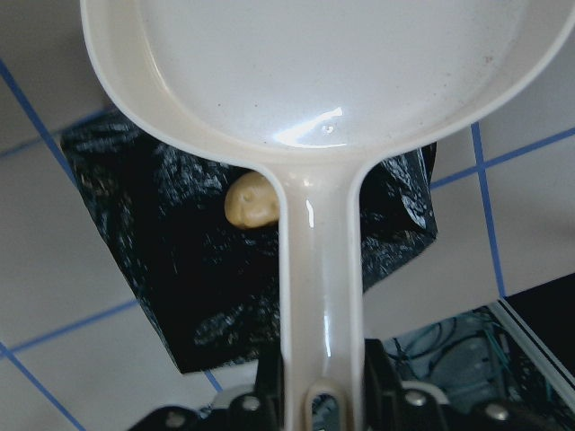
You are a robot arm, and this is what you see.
camera range to pixel (x=154, y=82) (metres): 0.214
pixel (x=165, y=268) depth from viewpoint (metres): 0.430
pixel (x=317, y=34) distance to camera (metres): 0.218
depth reading for pixel (x=425, y=262) (metres): 0.557
pixel (x=200, y=269) depth (metres): 0.434
dist pixel (x=127, y=223) to pixel (x=165, y=268) (metres): 0.061
